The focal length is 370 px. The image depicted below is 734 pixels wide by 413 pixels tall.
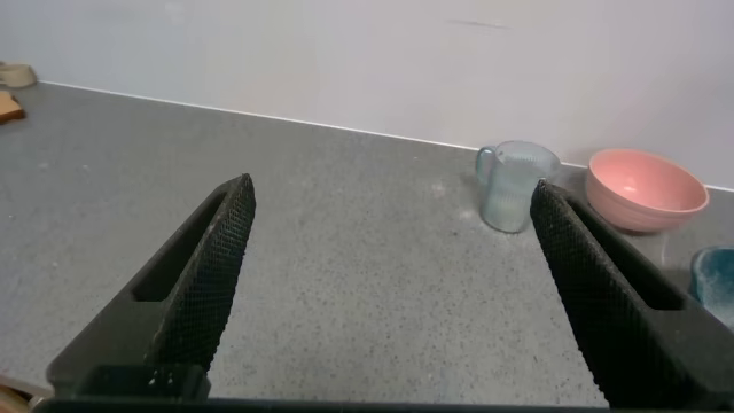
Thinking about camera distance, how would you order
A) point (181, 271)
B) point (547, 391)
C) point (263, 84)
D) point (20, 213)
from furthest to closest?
point (263, 84) → point (20, 213) → point (547, 391) → point (181, 271)

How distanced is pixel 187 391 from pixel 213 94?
0.819m

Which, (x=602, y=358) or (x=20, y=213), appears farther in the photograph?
(x=20, y=213)

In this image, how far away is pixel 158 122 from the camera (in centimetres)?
75.5

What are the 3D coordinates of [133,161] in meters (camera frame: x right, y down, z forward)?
(-0.396, -0.077, 0.645)

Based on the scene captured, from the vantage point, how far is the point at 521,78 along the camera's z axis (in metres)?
0.606

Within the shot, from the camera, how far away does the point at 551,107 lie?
2.033 ft

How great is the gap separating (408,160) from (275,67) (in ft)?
1.024

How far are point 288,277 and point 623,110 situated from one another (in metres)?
0.584

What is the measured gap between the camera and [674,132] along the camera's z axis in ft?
1.940

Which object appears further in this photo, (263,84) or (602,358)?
(263,84)

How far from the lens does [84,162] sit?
25.23 inches

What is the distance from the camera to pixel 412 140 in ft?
2.359

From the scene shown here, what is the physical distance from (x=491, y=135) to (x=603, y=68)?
0.195 metres

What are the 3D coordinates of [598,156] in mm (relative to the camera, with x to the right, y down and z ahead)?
(359, -73, 554)

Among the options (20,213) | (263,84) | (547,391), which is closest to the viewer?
(547,391)

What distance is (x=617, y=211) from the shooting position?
0.500 meters

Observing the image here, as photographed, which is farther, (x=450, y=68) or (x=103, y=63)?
(x=103, y=63)

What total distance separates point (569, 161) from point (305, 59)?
516 millimetres

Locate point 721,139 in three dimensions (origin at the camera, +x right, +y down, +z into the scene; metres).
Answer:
(0.571, -0.104, 0.579)

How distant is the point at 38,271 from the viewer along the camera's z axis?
460mm

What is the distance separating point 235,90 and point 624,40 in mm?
683

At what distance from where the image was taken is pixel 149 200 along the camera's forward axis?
567 mm
